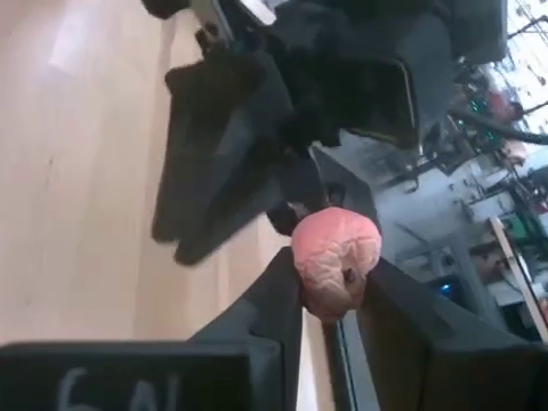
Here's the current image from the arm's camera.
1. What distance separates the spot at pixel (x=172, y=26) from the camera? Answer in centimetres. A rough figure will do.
Around 44 centimetres.
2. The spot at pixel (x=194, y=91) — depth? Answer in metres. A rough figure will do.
0.18 metres from the camera.
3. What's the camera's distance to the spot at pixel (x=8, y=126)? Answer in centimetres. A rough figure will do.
Its depth is about 25 centimetres.
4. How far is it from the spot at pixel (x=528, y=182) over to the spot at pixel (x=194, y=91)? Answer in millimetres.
Around 4042 millimetres, point to point.
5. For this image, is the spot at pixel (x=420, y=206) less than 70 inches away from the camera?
nope
